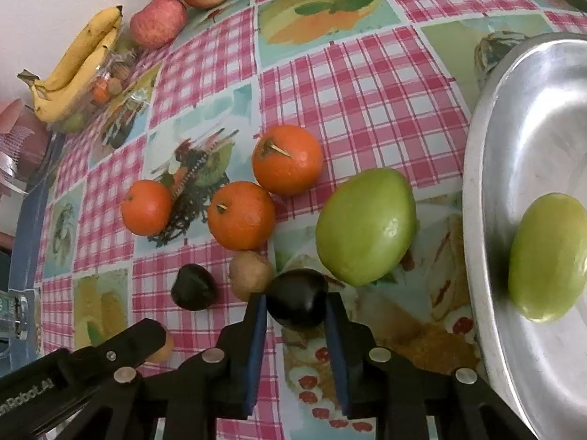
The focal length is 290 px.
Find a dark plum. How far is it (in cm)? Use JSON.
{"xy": [297, 297], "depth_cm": 11.7}
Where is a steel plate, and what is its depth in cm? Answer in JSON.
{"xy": [480, 186], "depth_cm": 8.9}
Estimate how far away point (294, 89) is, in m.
0.180
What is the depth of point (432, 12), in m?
0.150
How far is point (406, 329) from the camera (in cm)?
11.7
